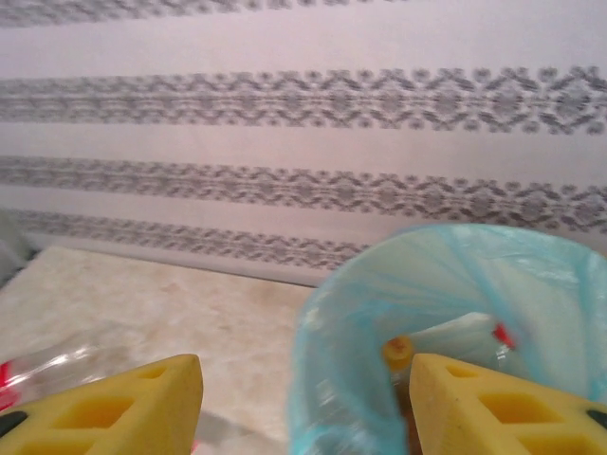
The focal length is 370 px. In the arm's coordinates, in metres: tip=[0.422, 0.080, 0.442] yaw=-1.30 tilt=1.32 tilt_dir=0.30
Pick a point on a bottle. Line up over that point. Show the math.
Bottle: pixel (396, 351)
Going straight down, the gripper lands: below the image
Offset right in the image ≈ 0.056 m
Offset up in the image ≈ 0.133 m
Image right, in the arm's axes = (cos(yaw), sin(yaw)) = (cos(-1.30), sin(-1.30)) = (0.267, -0.964)
Image up, in the arm's axes = (-sin(yaw), cos(yaw)) = (0.964, 0.267)
Move = offset right × image right + offset up × image up = 0.056 × (0.267, -0.964) + 0.133 × (0.964, 0.267) = (0.143, -0.018) m
New position = tip + move = (0.422, 0.080) + (0.143, -0.018) = (0.565, 0.062) m
Distance to move = √(0.143² + (-0.018)²) = 0.144 m
Already lined up (within 0.02 m)? 0.144 ≥ 0.02, so no
